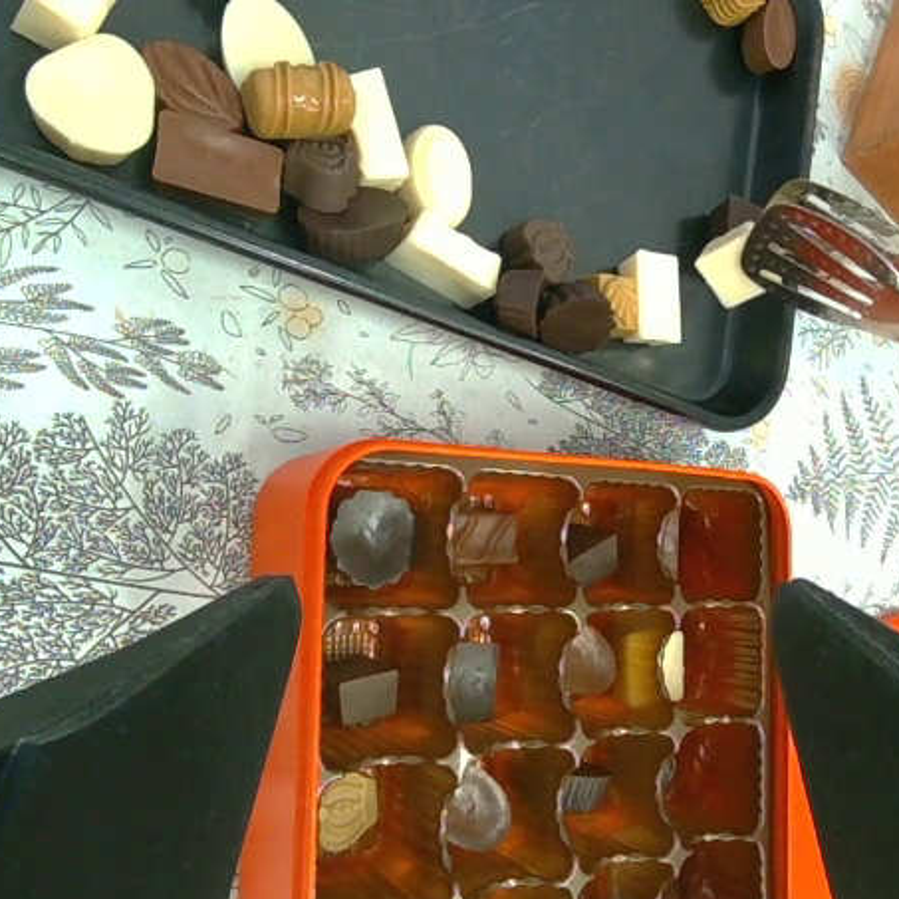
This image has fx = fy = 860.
Question: Does the extended centerline of the gripper come within 40 mm of the black tray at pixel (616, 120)? (Y/N)
Answer: N

Question: Measure the sideways offset of the orange compartment box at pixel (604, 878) from the jaws.
Answer: Something like 21 mm to the right.

Question: How far ahead along the tool axis is the black tray from the TCP?
Answer: Approx. 268 mm.

Question: Give the depth of the orange compartment box relative to the camera.
Answer: Roughly 288 mm.

